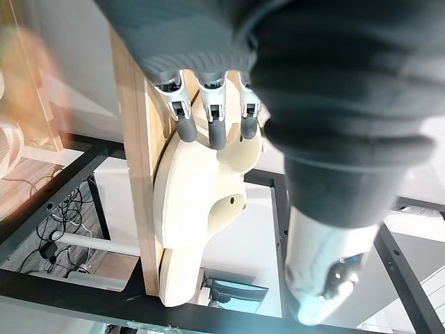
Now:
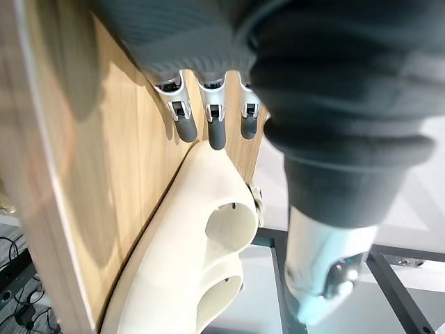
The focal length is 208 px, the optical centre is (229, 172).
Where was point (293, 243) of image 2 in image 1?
on the gripper
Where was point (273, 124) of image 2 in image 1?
on the gripper
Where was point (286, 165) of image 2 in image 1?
on the gripper
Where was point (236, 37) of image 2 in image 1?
on the gripper
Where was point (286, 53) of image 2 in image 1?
on the gripper
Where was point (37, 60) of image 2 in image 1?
out of view
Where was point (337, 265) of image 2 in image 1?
on the gripper
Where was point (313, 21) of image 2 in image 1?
on the gripper
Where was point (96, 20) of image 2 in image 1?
out of view
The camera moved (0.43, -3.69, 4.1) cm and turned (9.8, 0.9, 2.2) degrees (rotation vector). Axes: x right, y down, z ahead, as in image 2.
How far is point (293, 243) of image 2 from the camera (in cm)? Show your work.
Same point in image 1: it moves with the camera, so can't triangulate
Depth ≈ 7.4 cm
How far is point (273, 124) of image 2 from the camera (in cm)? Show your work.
Same point in image 1: it moves with the camera, so can't triangulate
Depth ≈ 6.2 cm
